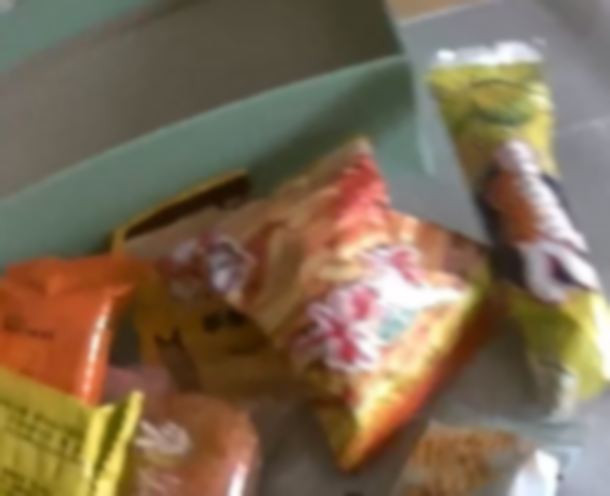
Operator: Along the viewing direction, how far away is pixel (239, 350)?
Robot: The camera is 0.205m from pixel (239, 350).
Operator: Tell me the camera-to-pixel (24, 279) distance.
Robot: Roughly 0.214m.
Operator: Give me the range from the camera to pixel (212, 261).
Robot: Looks like 0.177m.
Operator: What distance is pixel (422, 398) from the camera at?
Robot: Estimated at 0.176m.
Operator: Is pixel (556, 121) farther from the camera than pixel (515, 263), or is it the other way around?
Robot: Pixel (556, 121) is further away.
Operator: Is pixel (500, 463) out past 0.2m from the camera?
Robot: no
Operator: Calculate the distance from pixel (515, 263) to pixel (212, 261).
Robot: approx 0.084m
